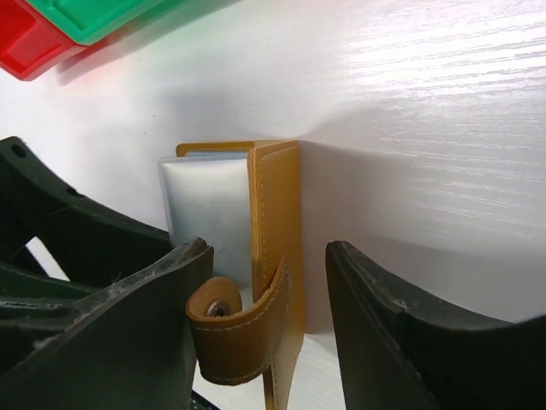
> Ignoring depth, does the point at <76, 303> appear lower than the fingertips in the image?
yes
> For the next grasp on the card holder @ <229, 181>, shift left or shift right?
left
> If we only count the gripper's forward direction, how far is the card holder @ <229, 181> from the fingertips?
1.0in
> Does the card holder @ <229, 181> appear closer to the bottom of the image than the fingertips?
no
